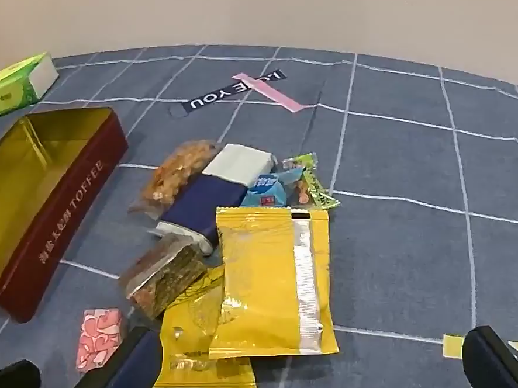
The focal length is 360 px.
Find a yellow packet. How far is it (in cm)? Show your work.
Location: (276, 251)
Edge pixels: (224, 282), (329, 282)
Span in pixels = 329 − 224 = 105 px
True span ≈ 6.1 cm
Depth = focal length × true span ÷ span in pixels = 360 × 6.1 ÷ 105 = 20.9 cm
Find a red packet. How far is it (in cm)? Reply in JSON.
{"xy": [101, 333], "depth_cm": 20.5}
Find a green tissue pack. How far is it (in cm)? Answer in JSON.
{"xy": [20, 85], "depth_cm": 42.0}
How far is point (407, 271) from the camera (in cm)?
26.6
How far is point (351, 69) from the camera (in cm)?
45.9
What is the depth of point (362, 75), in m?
0.45
